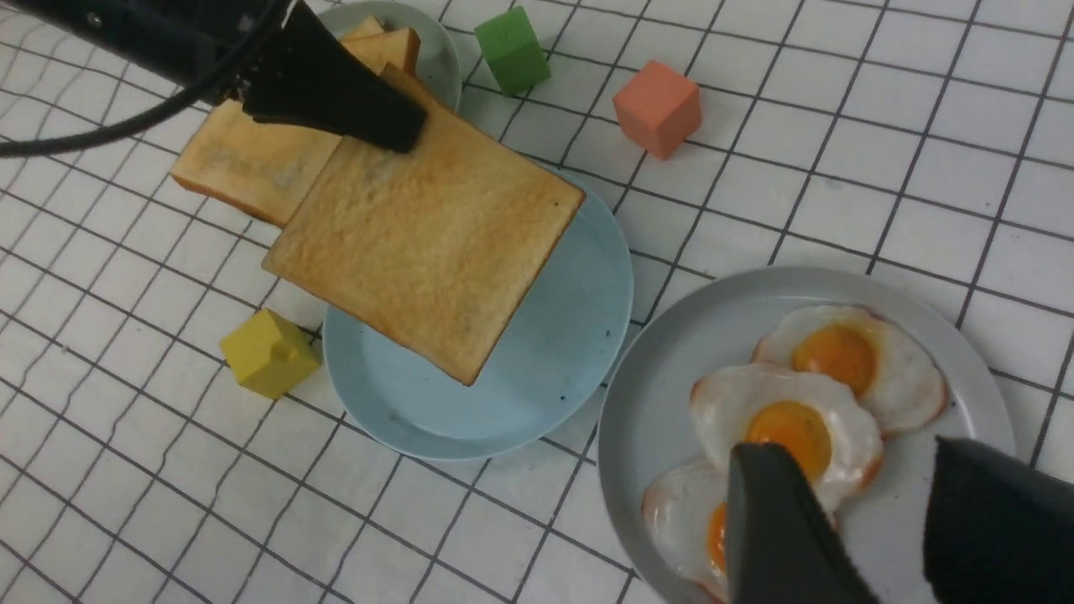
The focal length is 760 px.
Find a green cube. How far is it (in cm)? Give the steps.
Location: (512, 50)
Endpoints: (488, 65), (537, 41)
Size in the image = sqrt((537 - 488)^2 + (65 - 41)^2) = 55 px
Real size ≈ 3.5 cm
Depth = focal length * real size / size in the image = 760 * 3.5 / 55 = 48.4 cm
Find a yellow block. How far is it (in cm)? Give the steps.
Location: (268, 351)
Endpoints: (236, 380), (302, 329)
Size in the image = sqrt((302 - 236)^2 + (380 - 329)^2) = 83 px
Real size ≈ 5.1 cm
Depth = focal length * real size / size in the image = 760 * 5.1 / 83 = 46.7 cm
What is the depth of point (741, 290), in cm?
40.4
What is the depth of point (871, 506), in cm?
35.2
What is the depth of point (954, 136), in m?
0.414
